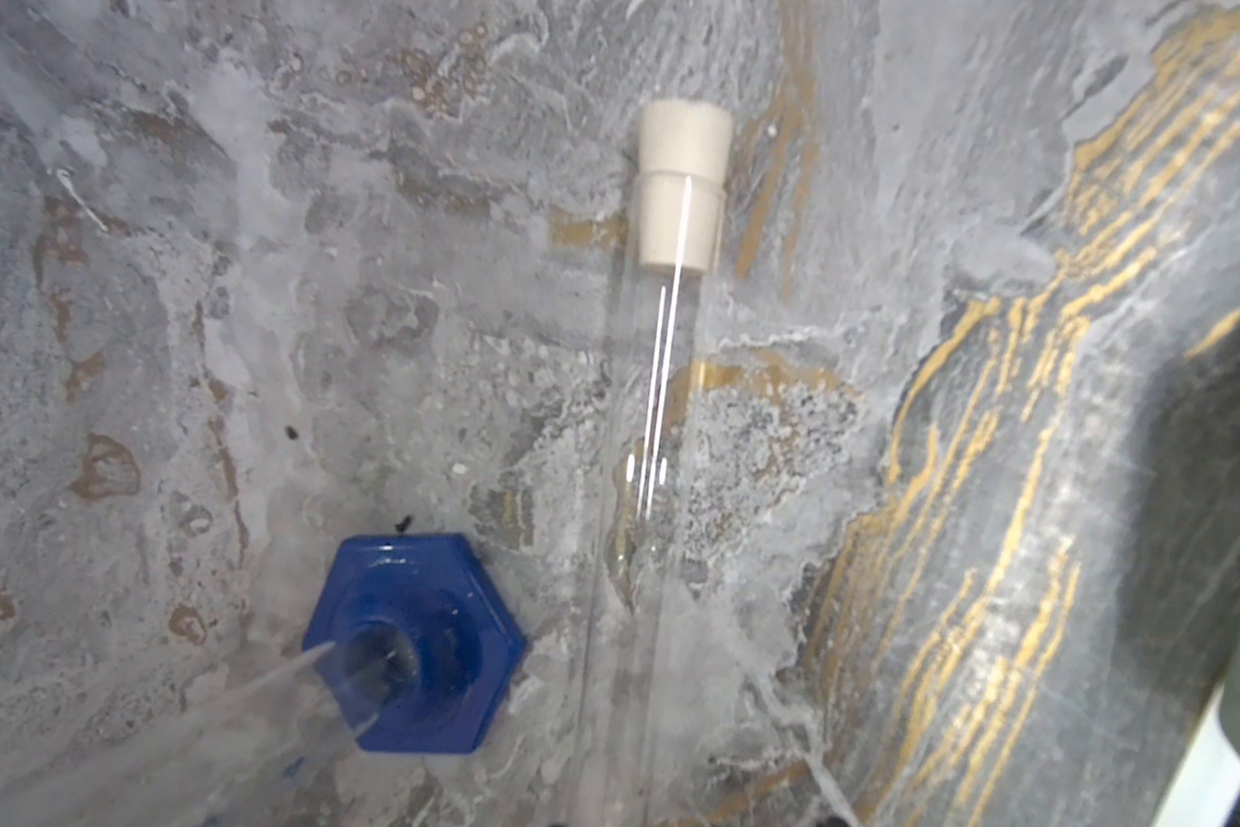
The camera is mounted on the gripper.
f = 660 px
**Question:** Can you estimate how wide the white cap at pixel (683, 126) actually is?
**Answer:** 1.3 centimetres

